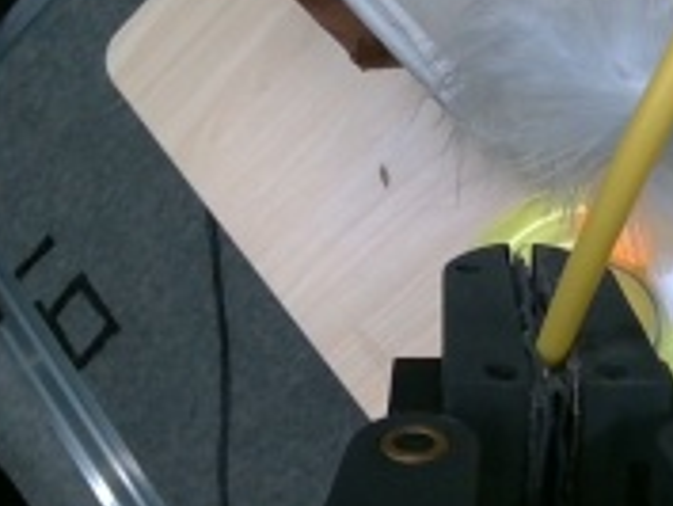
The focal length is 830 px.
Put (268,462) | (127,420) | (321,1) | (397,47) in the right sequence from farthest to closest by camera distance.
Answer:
(127,420) > (268,462) > (321,1) > (397,47)

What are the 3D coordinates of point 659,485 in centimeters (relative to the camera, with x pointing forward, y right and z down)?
(7.2, 2.9, 2.1)

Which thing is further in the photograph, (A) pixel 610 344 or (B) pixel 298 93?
(B) pixel 298 93

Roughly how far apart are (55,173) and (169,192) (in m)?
0.222

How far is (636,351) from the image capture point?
0.091m

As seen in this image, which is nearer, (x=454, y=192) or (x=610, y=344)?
(x=610, y=344)

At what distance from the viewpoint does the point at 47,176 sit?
144.6cm

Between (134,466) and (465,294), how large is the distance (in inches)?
52.16

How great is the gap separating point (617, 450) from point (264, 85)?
0.524 m

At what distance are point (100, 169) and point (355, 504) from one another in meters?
1.395

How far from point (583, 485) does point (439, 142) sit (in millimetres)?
460

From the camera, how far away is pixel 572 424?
87mm

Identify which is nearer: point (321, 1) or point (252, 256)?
point (321, 1)

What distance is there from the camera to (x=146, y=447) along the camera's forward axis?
1.354m

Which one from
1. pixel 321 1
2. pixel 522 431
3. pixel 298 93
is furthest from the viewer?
pixel 298 93

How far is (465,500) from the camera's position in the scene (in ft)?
0.222

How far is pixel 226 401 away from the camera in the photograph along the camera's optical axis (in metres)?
1.300

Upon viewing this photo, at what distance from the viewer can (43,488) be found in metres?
1.422

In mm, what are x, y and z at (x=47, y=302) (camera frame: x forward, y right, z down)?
(1437, -470, 83)

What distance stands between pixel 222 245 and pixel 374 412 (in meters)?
0.797

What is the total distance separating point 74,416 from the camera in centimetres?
140.6

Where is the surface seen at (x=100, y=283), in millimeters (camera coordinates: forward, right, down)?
(1397, -374, 50)

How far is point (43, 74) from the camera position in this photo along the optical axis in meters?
1.454
